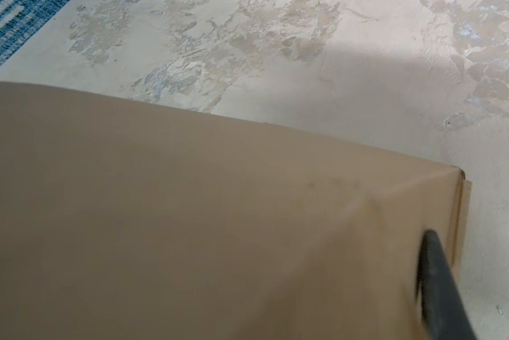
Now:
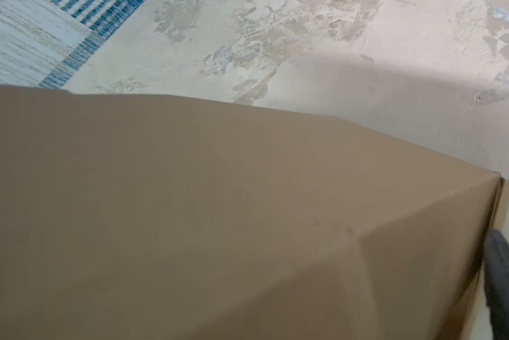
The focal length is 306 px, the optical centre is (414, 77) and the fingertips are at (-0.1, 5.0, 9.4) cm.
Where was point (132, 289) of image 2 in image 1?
out of view
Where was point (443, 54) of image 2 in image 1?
[409, 75]
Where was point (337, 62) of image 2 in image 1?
[293, 85]
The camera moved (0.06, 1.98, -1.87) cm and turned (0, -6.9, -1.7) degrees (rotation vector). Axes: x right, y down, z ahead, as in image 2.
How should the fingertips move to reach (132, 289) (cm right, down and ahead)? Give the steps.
Match in image 1: out of view, so can't triangulate
Estimated depth: about 4.4 cm
Right of the camera: about -4.1 cm
Down from the camera: about 2.9 cm
From the fingertips = (right, down, depth) - fingertips = (-4.1, 2.9, 4.4) - (-0.1, 5.0, 9.4) = (-4.0, -2.1, -5.0) cm
Between the fingers? no
